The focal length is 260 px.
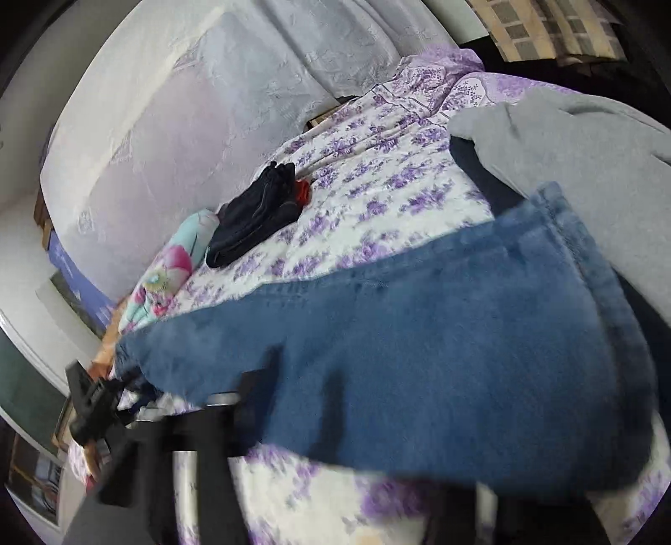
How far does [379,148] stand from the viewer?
18.82 inches

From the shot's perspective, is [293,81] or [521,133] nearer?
[521,133]

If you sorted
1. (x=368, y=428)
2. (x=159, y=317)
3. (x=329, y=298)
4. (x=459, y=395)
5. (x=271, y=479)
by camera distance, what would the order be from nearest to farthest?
1. (x=459, y=395)
2. (x=368, y=428)
3. (x=271, y=479)
4. (x=329, y=298)
5. (x=159, y=317)

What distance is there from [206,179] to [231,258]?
0.473m

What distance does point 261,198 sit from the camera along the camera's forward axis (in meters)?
0.515

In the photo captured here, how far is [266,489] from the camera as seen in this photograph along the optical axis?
0.435 feet

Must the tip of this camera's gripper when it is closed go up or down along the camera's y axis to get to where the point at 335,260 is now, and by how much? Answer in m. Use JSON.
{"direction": "up", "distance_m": 0.065}

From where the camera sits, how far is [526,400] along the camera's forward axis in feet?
0.244

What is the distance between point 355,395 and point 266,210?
43.9cm

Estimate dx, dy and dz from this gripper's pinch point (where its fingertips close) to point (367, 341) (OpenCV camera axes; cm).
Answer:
(1.6, -0.4, 2.1)

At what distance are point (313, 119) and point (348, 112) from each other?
11.9 cm

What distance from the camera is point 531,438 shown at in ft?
0.212

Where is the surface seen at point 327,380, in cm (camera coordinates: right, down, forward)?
(-0.6, 5.7, 14.8)

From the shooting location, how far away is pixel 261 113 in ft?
2.063

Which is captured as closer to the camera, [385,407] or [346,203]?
[385,407]

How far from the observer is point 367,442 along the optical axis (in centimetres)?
11.1

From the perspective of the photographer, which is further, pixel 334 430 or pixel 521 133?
pixel 521 133

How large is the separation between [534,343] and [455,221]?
14.9 cm

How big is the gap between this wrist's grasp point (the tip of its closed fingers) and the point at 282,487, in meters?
0.104

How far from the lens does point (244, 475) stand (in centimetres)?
14.9

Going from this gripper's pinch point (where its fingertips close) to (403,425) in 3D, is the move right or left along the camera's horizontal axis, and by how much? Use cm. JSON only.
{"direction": "right", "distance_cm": 2.9}

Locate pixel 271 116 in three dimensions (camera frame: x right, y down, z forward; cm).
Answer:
(-19.5, -50.5, 63.4)

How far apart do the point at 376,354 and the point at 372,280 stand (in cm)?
6.3

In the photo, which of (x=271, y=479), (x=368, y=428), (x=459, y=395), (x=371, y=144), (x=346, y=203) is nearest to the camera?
(x=459, y=395)

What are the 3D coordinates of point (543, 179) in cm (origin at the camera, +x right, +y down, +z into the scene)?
(14.8, -7.6, 13.0)

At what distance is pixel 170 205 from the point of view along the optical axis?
0.828m

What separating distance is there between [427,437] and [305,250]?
0.295 metres
